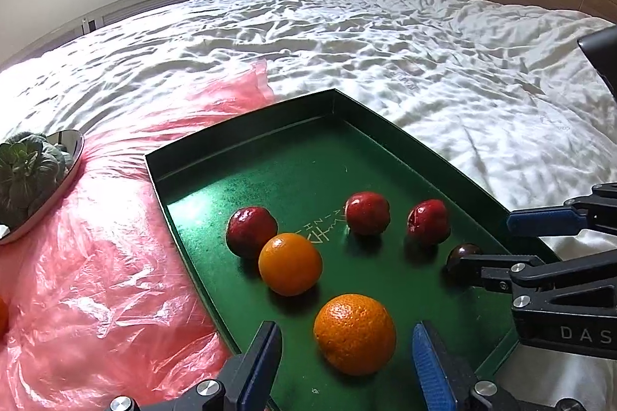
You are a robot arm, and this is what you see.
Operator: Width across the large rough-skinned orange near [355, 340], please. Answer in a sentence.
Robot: The span of the large rough-skinned orange near [355, 340] from edge to edge is 0.039 meters.
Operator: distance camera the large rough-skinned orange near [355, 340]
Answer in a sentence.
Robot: The distance between the lens and the large rough-skinned orange near [355, 340] is 0.140 meters.
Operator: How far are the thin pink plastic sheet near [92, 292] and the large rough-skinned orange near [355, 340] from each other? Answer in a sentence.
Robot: The direct distance between the thin pink plastic sheet near [92, 292] and the large rough-skinned orange near [355, 340] works out to 0.179 meters.
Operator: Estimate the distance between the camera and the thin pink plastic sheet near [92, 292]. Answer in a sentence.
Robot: The depth of the thin pink plastic sheet near [92, 292] is 0.157 meters.
